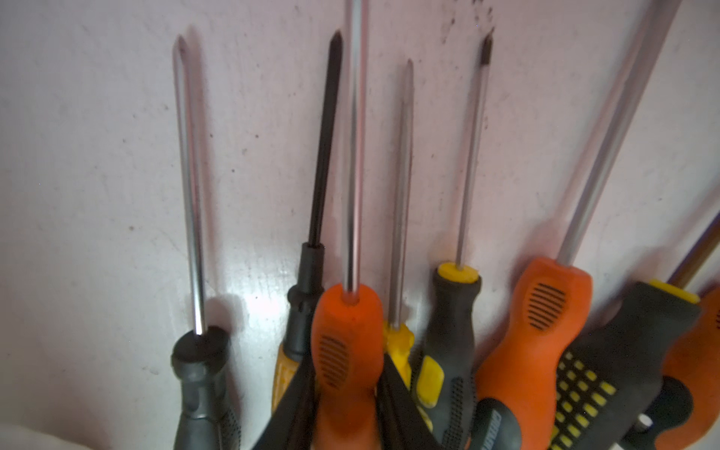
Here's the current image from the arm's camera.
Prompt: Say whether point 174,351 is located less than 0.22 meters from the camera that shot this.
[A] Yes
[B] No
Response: A

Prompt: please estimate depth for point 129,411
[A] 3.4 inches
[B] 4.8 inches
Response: B

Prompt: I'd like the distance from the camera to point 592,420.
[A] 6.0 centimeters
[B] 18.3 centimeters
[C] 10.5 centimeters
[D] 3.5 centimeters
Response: C

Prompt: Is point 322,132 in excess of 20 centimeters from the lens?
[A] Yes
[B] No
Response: B

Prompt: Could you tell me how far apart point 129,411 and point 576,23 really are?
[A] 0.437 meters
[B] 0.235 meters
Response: B

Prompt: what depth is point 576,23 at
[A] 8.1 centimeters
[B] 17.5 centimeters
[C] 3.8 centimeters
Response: A

